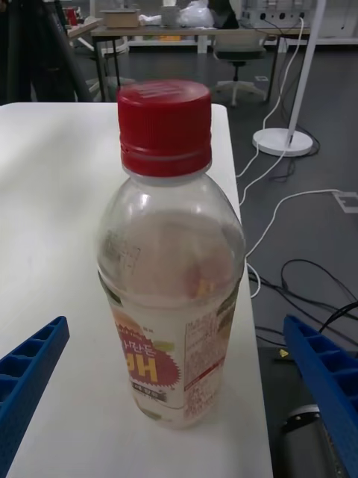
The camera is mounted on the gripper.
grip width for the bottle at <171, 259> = 6.1 centimetres
